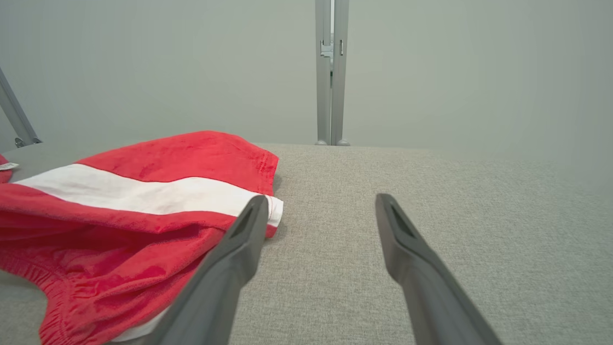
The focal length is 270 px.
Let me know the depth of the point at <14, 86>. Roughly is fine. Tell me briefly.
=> 0.84m from the camera.
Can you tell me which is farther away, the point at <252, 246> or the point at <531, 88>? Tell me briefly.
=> The point at <531, 88>.
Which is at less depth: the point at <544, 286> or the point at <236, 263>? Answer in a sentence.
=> It looks like the point at <236, 263> is nearer.
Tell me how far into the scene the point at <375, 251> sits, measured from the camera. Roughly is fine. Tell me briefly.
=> Somewhere near 0.24m.
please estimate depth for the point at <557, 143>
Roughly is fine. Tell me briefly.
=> Around 0.71m.
